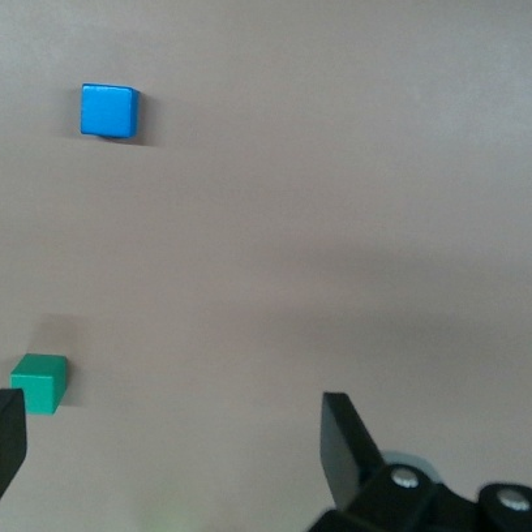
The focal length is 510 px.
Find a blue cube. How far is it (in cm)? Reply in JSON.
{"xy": [111, 110], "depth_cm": 50.0}
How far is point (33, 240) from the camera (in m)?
0.576
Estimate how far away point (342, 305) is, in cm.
59.6
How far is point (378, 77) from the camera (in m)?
0.541
